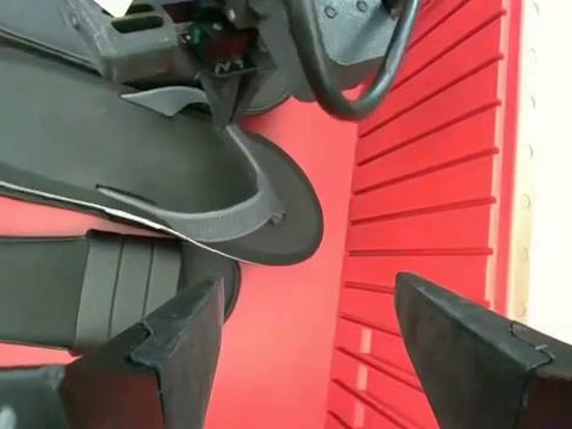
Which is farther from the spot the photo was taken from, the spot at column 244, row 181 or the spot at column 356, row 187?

the spot at column 356, row 187

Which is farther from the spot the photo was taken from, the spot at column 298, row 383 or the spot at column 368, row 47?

the spot at column 298, row 383

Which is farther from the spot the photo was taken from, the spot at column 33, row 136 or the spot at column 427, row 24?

the spot at column 427, row 24

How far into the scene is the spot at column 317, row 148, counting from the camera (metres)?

approximately 0.406 m

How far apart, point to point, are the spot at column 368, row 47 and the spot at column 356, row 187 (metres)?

approximately 0.242 m

